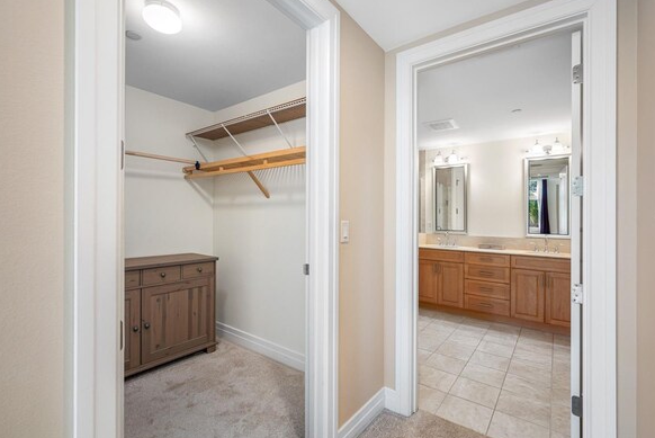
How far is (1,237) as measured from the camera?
59 centimetres

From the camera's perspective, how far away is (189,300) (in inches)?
104

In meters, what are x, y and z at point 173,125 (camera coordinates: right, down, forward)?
(-1.51, -0.92, 2.96)

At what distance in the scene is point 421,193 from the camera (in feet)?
15.6

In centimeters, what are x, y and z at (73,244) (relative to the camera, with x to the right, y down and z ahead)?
(-56, 6, 68)

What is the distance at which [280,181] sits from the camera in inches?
105

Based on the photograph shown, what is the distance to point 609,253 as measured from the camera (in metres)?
1.25

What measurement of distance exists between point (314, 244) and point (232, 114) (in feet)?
7.26

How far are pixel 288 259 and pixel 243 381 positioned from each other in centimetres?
99

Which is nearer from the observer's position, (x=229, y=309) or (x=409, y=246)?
(x=409, y=246)

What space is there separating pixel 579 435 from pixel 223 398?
2056mm

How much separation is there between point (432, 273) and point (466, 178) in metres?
1.49

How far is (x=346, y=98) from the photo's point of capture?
5.22ft

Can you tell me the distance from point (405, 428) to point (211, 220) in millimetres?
2608

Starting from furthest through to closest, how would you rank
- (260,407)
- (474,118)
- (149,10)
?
1. (474,118)
2. (260,407)
3. (149,10)

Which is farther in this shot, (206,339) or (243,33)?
(206,339)

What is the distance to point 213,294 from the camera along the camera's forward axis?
9.14 ft

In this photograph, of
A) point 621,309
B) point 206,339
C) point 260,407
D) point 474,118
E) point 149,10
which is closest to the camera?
point 621,309

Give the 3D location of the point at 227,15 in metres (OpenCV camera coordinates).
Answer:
(-0.57, -1.16, 1.70)

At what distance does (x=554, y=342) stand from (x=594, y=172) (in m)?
2.57

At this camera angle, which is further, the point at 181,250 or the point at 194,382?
the point at 181,250

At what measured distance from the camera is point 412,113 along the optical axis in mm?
1850

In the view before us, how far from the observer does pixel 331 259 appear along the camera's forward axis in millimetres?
1480
